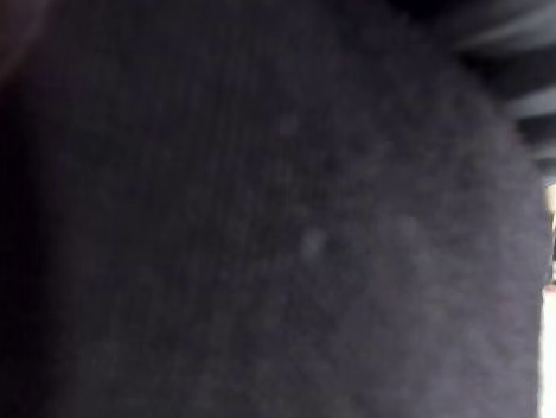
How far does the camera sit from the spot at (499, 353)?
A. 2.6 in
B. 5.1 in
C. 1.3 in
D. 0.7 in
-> A
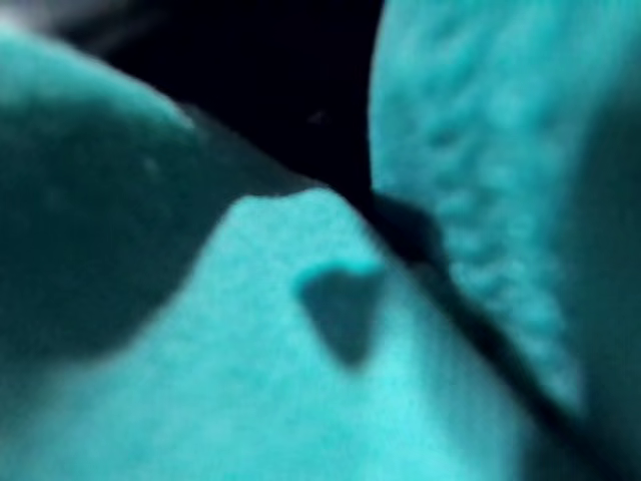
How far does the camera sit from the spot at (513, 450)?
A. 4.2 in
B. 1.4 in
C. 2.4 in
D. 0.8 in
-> C
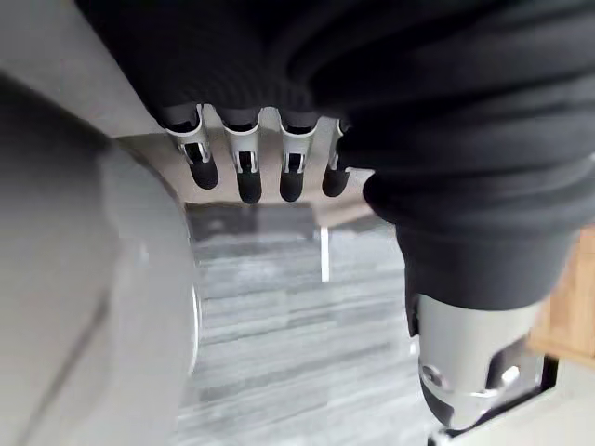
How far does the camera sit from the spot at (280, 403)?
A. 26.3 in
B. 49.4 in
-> A
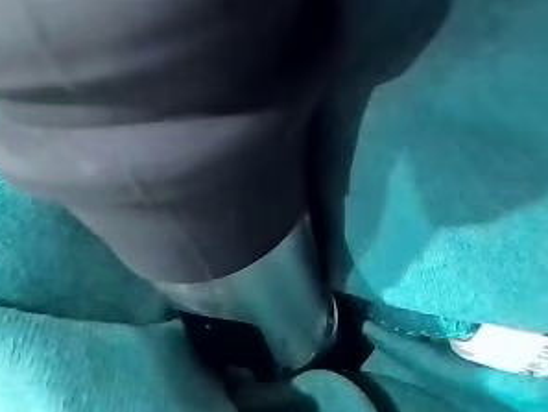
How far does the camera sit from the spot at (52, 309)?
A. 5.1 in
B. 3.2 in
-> B
